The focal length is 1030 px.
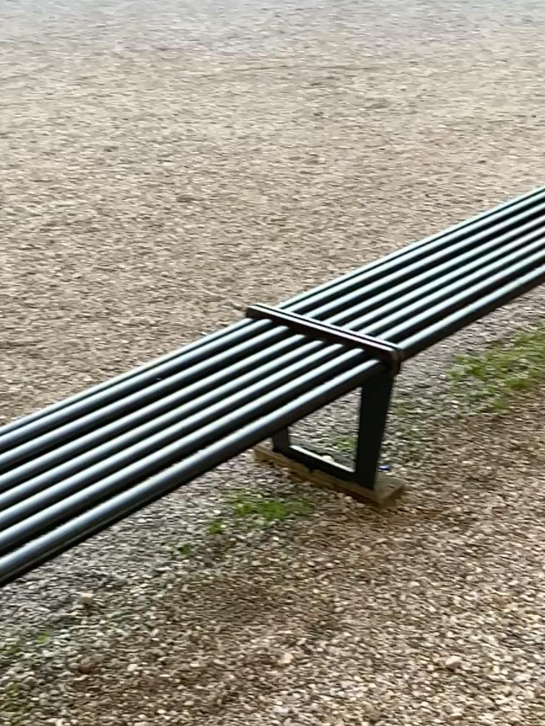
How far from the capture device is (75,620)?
2460 mm

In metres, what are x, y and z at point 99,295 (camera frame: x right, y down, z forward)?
(-0.75, -0.29, 4.48)

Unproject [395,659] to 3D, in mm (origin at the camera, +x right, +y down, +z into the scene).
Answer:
(278, 671, 2287)

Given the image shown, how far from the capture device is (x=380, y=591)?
253 centimetres

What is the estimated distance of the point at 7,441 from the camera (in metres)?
2.38

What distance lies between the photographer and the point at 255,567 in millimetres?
2644

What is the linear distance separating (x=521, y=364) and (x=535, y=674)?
64.8 inches

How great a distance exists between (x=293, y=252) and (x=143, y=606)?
8.49ft

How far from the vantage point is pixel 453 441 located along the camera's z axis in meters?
3.22

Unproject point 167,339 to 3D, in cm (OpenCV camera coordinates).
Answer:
(-42, -9, 412)

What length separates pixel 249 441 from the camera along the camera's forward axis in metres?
2.43

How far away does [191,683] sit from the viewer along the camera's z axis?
7.37 ft

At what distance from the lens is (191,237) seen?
4995 mm

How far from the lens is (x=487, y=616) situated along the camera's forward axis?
2417 mm
